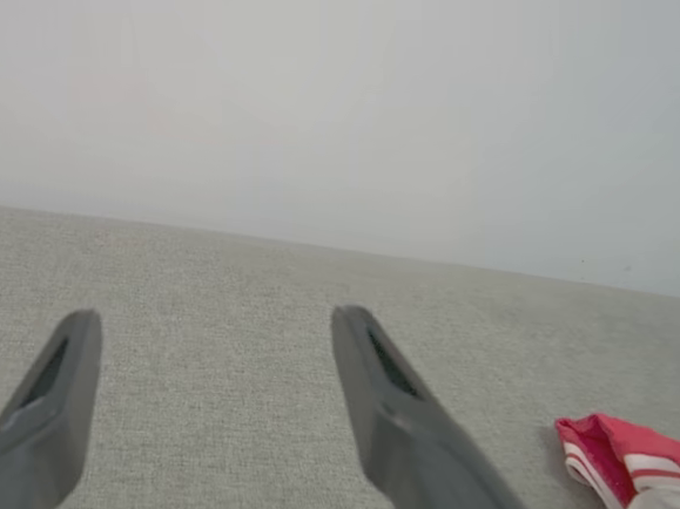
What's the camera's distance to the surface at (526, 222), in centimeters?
73.2 cm

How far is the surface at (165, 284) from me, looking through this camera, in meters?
0.337 m

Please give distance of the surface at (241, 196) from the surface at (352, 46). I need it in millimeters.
185 mm

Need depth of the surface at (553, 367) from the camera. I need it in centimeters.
34.7 cm

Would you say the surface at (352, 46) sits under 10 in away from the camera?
nope

